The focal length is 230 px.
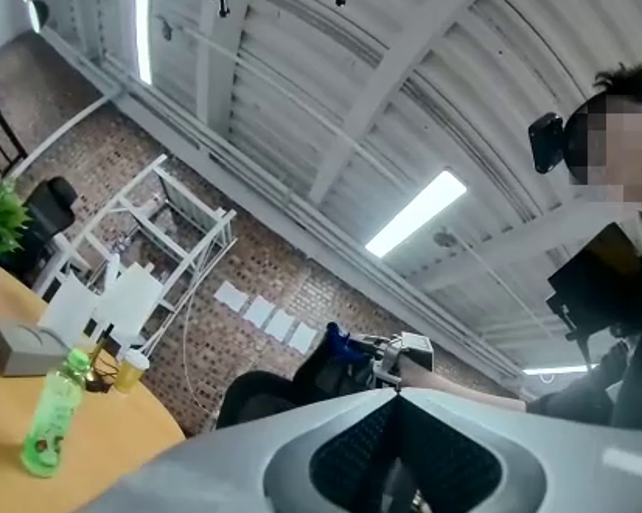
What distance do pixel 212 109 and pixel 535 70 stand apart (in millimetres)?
3040

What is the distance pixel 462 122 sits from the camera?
4.568ft

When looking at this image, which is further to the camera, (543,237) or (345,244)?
(345,244)

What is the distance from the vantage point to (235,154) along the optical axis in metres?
2.666

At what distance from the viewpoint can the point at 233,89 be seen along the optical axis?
2.452 metres

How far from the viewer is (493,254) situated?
180.3 centimetres

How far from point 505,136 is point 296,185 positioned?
245.6 centimetres

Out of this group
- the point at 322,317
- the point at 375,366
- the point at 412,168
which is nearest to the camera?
the point at 375,366

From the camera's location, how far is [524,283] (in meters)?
1.991

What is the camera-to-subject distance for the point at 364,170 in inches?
89.67

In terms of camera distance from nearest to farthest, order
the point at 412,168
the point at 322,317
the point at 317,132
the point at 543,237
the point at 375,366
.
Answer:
the point at 375,366, the point at 543,237, the point at 412,168, the point at 317,132, the point at 322,317

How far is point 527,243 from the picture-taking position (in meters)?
1.477

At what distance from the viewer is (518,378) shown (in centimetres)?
279.6

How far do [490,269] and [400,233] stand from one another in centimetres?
93.0

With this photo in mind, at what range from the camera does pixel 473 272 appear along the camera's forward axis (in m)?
2.048

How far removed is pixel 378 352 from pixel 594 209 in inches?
76.51

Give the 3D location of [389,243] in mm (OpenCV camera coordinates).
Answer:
(581, -118, 1961)

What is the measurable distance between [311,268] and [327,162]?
1.292m

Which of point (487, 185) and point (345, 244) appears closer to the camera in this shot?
point (487, 185)

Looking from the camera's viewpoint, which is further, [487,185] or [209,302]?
[209,302]

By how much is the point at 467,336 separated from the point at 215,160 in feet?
13.735

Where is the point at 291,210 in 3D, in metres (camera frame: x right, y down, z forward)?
(-0.356, -0.539, 2.839)

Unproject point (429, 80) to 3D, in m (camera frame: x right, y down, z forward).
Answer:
(0.684, -1.281, 1.331)
